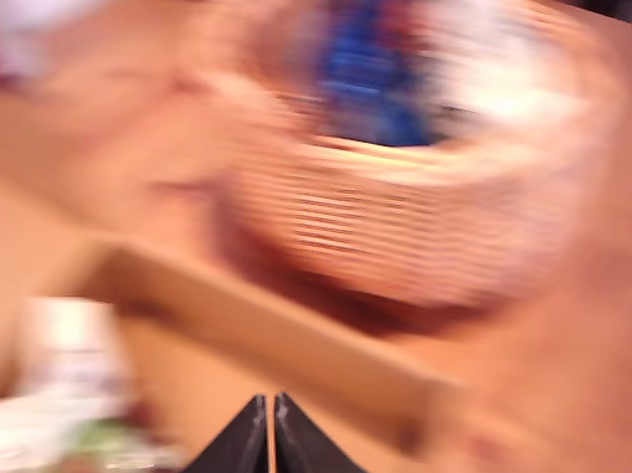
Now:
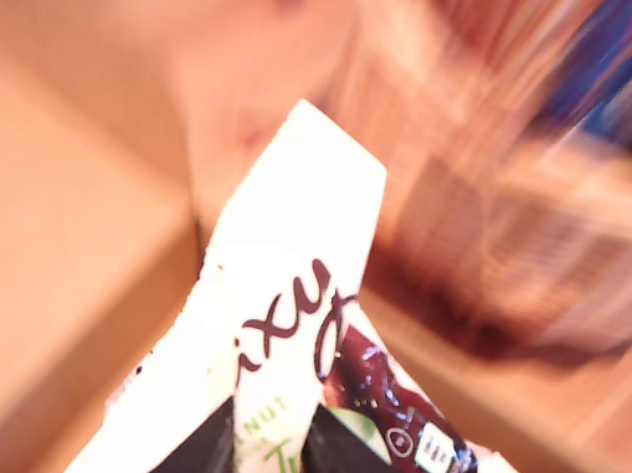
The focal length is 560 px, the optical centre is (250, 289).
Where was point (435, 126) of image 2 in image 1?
[250, 141]
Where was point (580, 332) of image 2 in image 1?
[418, 292]
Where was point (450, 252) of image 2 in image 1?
[299, 244]
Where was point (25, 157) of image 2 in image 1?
out of view
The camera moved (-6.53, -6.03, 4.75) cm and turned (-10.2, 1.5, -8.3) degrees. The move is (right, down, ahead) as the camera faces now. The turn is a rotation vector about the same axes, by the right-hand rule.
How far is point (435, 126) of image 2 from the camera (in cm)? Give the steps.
Same point in image 1: (250, 141)
Lens distortion: small
Without the rotation = (250, 141) rotated by (10.2, -1.5, 8.3) degrees = (265, 29)
Shift in x = 265 - 435 = -170 px
Pixels from centre = 265 - 250 = 15 px
Depth = (focal length · move right - pixels from centre · move ahead) / shift = (560 · (-6.53) - 15 · 4.75) / (-170) = (-3656.8 - 71.25) / (-170) = -3728.05 / (-170) = 21.9 cm
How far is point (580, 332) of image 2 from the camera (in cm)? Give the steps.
Same point in image 1: (418, 292)
Lens distortion: small
Without the rotation = (418, 292) rotated by (10.2, -1.5, 8.3) degrees = (409, 216)
Shift in x = 409 - 580 = -171 px
Pixels from centre = 409 - 250 = 159 px
Depth = (focal length · move right - pixels from centre · move ahead) / shift = (560 · (-6.53) - 159 · 4.75) / (-171) = (-3656.8 - 755.25) / (-171) = -4412.05 / (-171) = 25.8 cm
